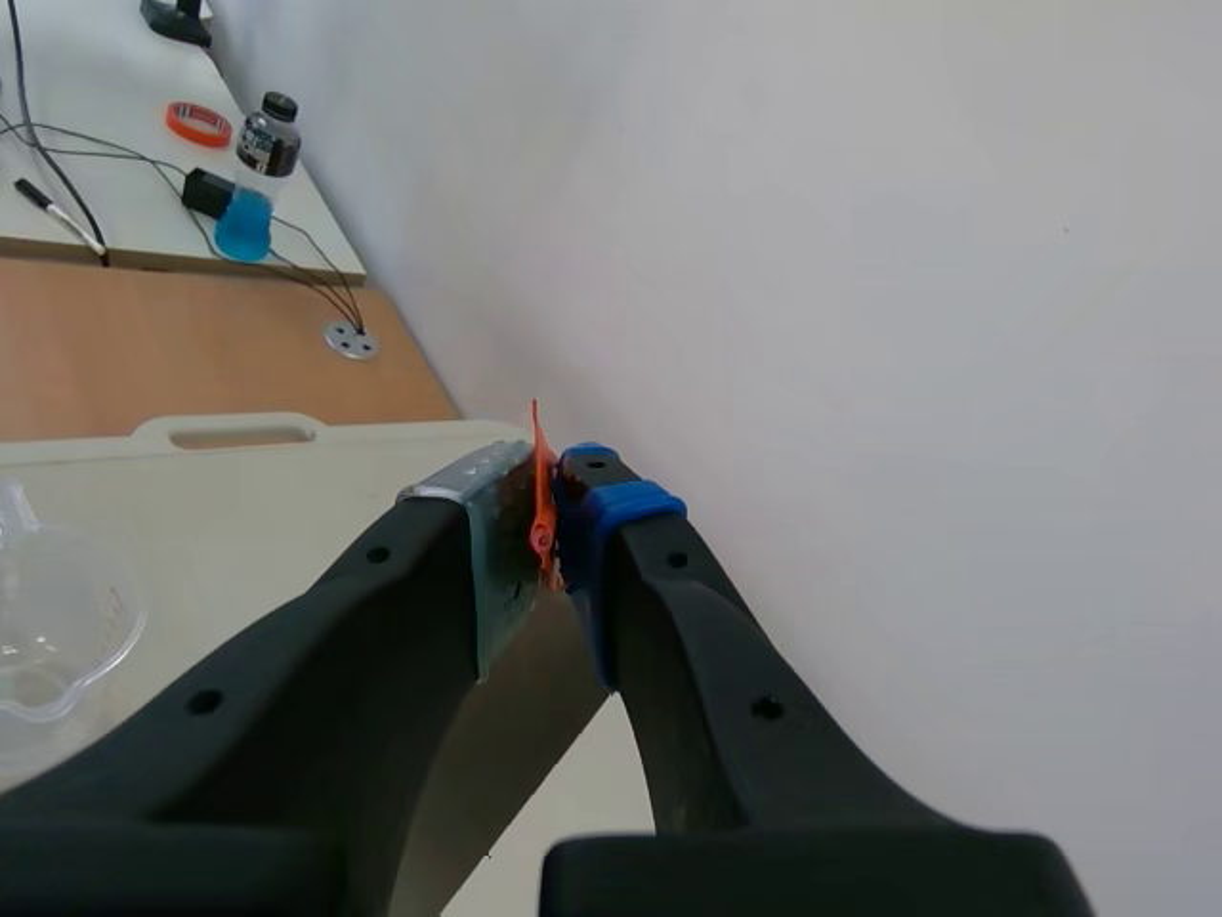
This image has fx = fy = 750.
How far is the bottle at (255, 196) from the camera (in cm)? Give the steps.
Physical span: about 22.4 cm
Endpoints: (240, 258), (282, 93)
Span in the image = sqrt((282 - 240)^2 + (258 - 93)^2) = 170 px
Depth = focal length * physical span / span in the image = 750 * 22.4 / 170 = 98.8 cm
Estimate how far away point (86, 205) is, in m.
0.908
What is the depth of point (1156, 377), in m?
0.504
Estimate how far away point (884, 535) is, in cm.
64.4
